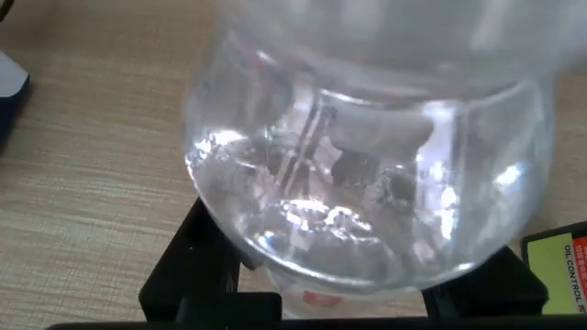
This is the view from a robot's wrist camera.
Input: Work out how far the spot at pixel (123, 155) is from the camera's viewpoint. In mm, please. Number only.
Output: 210
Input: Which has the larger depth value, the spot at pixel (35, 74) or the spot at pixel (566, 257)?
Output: spot at pixel (35, 74)
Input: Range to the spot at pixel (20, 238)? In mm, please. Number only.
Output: 181
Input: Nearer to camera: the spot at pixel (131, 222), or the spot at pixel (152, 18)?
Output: spot at pixel (131, 222)
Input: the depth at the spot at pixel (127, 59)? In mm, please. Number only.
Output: 246
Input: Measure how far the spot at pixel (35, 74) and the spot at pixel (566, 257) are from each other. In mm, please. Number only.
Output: 386
